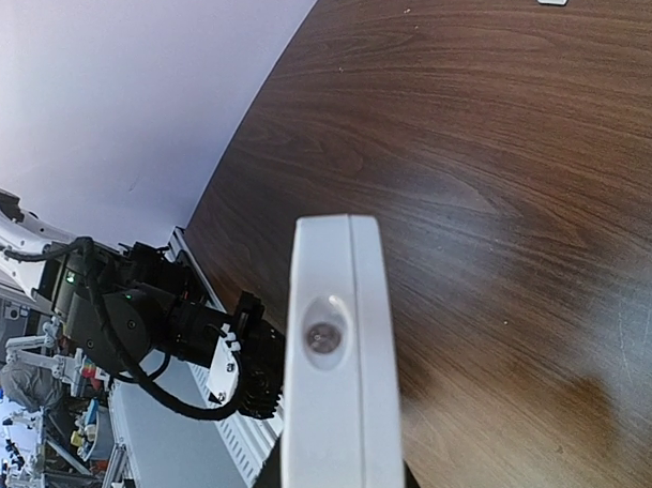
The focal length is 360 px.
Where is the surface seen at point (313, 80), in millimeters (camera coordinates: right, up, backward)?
(-22, 276, -572)

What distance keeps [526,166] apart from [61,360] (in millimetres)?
1563

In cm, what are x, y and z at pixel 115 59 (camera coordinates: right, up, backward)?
(-43.4, 37.8, -59.3)

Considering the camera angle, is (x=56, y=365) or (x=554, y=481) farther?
(x=56, y=365)

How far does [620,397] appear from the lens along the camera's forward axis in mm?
163

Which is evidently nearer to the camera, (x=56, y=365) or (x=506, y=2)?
(x=506, y=2)

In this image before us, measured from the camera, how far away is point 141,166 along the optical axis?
2.338 ft

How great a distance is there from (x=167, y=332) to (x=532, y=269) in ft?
0.97

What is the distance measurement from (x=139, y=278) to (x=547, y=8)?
0.69 metres

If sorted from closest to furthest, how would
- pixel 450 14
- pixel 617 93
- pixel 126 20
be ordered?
pixel 617 93
pixel 450 14
pixel 126 20

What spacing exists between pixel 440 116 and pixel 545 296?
8.46 inches

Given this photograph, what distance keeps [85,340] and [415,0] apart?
1.912ft

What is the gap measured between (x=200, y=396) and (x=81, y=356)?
1.08m

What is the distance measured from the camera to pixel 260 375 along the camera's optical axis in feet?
0.78

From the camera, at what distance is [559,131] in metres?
0.25

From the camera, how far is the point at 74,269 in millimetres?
273

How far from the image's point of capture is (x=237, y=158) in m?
0.68

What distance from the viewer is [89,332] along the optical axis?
8.46 inches

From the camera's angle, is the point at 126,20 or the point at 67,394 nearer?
the point at 126,20

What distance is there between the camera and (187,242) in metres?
0.72

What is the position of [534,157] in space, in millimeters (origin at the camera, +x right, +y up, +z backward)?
(173, 71, -261)

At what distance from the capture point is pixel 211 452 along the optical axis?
438mm

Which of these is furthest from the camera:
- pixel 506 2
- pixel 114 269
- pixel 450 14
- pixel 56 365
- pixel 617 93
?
pixel 56 365
